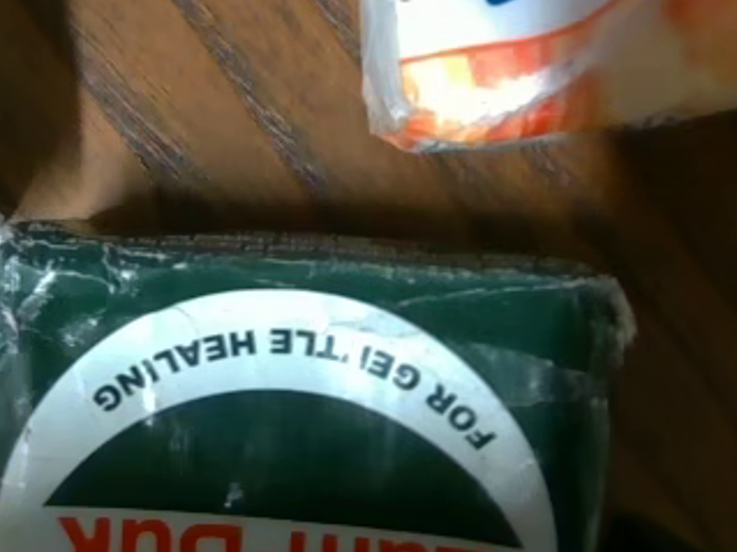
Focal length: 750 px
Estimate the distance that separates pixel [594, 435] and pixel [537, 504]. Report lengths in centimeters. 0.8
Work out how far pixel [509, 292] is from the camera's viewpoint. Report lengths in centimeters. 6.9
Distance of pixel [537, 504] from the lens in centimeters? 7.0
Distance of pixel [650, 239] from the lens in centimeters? 9.8
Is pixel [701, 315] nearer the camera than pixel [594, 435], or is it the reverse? pixel [594, 435]
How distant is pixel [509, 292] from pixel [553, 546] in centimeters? 2.4
